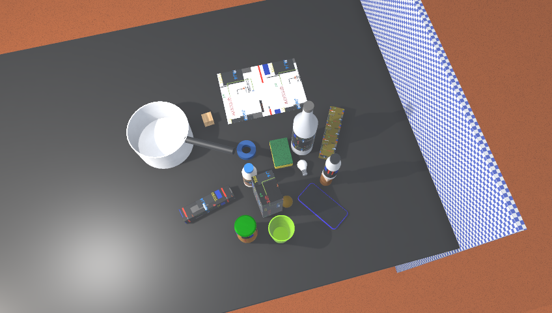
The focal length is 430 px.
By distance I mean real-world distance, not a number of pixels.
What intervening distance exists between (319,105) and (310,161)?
0.719 ft

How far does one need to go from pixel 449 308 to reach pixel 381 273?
1.132ft

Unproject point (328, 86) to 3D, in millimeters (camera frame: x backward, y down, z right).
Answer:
(-1575, -258, 193)

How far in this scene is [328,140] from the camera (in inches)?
57.33

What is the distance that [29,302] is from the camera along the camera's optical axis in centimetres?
130.5

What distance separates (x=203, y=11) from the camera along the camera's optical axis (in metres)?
2.599

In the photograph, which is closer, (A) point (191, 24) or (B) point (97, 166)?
(B) point (97, 166)

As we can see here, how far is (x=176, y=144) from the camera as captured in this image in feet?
4.871

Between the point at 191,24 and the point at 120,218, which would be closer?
the point at 120,218

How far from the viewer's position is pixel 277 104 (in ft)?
5.073

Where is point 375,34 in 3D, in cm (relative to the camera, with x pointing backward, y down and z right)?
(-163.6, -46.8, 38.3)

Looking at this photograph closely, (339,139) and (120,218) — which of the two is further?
(339,139)

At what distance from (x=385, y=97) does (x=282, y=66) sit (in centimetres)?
39.4

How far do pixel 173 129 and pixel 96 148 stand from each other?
272 mm

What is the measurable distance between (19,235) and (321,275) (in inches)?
38.50

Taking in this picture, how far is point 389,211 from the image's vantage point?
1.413m

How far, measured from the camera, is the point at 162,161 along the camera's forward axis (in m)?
1.385

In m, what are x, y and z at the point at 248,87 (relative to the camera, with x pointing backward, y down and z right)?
(-1.570, -0.255, -0.099)

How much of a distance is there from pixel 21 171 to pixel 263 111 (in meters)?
0.851

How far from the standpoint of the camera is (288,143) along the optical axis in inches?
57.62

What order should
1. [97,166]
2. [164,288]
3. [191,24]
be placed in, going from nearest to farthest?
[164,288] → [97,166] → [191,24]

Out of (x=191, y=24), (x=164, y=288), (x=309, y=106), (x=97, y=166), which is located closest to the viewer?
(x=309, y=106)

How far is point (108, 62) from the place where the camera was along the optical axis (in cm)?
160.2
